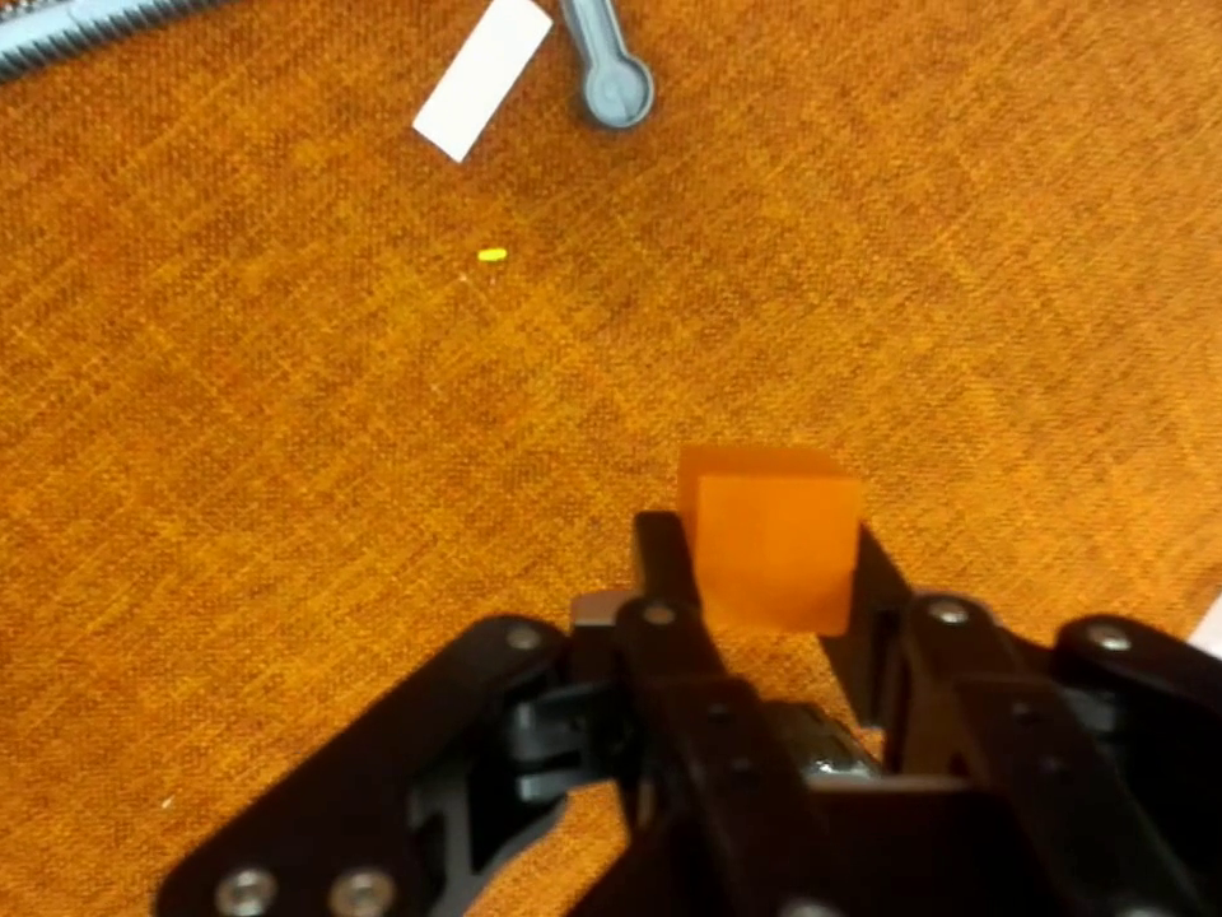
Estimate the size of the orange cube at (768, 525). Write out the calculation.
Physical size ≈ 2.9 cm
Edges: (766, 625), (771, 448)
Size in the image = √((771 - 766)² + (625 - 448)²) = 177 px
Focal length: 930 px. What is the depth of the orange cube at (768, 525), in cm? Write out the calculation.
Distance from the camera = focal length · physical size / size in the image = 930 · 2.9 / 177 = 15.2 cm
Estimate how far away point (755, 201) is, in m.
0.230
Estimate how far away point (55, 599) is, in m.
0.216
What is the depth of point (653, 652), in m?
0.118
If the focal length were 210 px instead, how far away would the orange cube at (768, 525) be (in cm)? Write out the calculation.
Distance from the camera = focal length · physical size / size in the image = 210 · 2.9 / 177 = 3.4 cm
